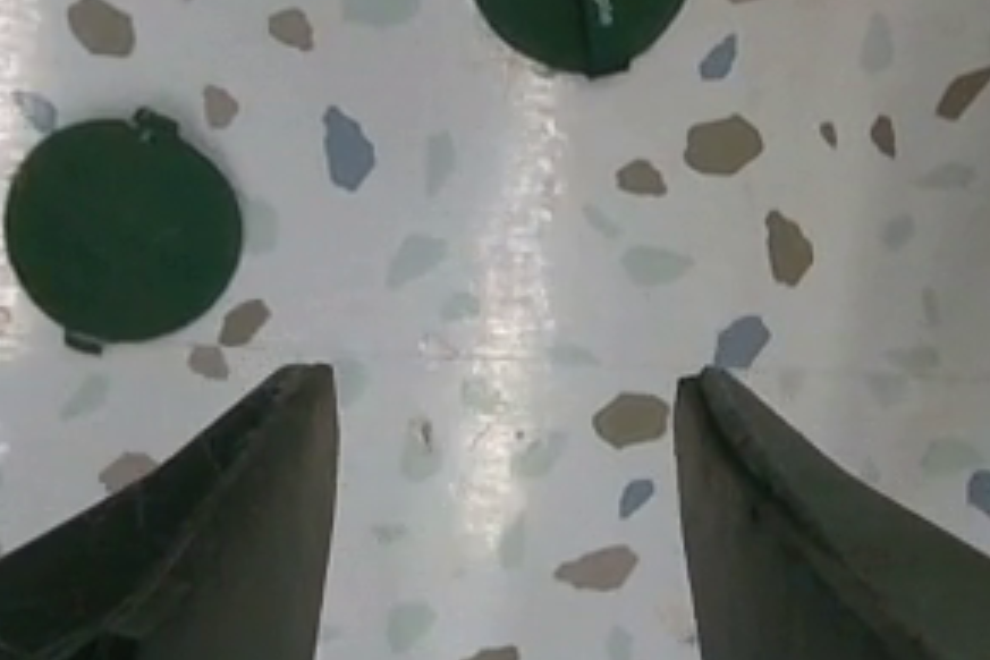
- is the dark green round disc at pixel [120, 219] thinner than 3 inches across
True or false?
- True
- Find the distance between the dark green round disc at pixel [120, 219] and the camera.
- Around 12 inches
